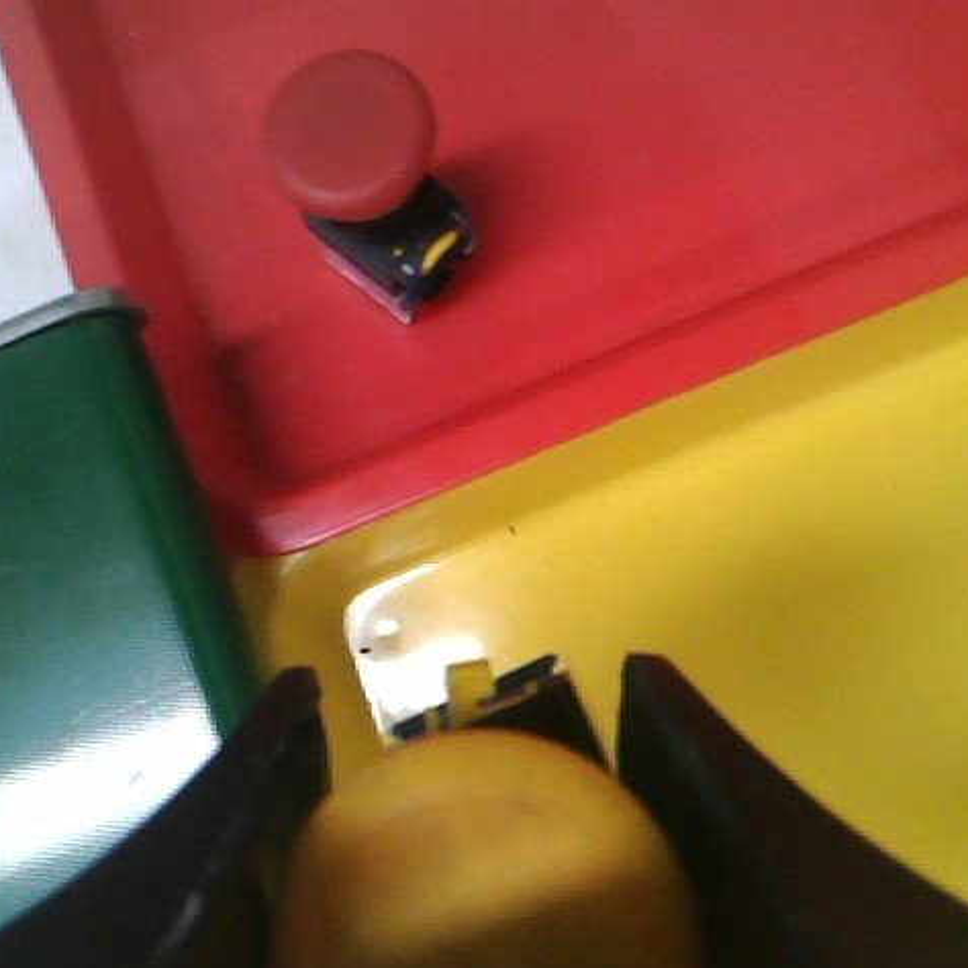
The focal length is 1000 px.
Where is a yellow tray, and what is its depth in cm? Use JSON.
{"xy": [864, 531], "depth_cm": 27.0}
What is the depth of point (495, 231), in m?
0.293
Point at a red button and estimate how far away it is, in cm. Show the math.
Location: (352, 121)
Edge pixels: (264, 135), (433, 135)
Size in the image = 433 - 264 = 169 px
Physical size ~ 3.7 cm
Distance = focal length * physical size / size in the image = 1000 * 3.7 / 169 = 21.9 cm
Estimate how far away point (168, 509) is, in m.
0.218
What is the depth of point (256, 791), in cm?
8.5
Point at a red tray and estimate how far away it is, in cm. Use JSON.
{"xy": [795, 164], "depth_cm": 28.9}
